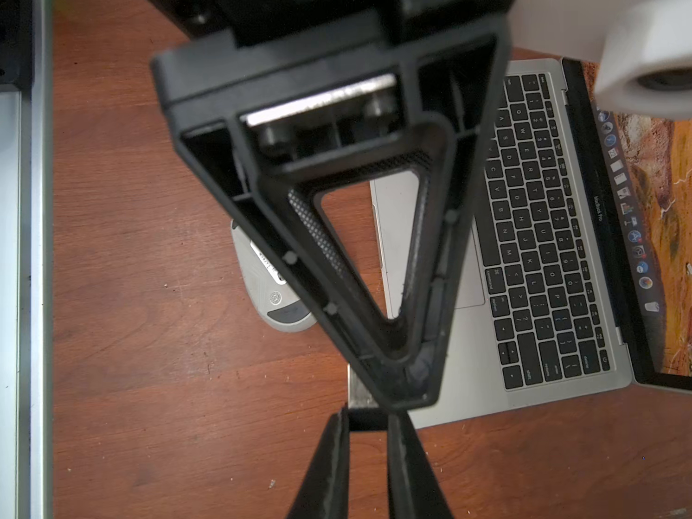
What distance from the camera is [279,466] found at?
0.854 ft

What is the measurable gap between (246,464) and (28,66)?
1.195ft

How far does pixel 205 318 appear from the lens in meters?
0.27

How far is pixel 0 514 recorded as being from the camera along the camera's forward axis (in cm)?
25.4

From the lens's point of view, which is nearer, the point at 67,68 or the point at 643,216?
the point at 643,216

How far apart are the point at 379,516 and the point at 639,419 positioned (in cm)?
24.8

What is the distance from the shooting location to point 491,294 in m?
0.27

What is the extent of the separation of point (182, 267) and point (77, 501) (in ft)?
0.59

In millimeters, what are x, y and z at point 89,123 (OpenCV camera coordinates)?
(-221, -110, 287)

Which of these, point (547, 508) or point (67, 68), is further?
point (67, 68)

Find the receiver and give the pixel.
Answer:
[361, 388]

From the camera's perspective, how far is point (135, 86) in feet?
0.96

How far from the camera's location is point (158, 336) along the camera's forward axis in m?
0.27

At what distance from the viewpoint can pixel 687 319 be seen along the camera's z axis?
223 mm

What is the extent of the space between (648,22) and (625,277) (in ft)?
0.96

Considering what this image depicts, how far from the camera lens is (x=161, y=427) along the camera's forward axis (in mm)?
262

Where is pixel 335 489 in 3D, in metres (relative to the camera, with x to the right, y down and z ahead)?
(-0.002, 0.045, 0.066)
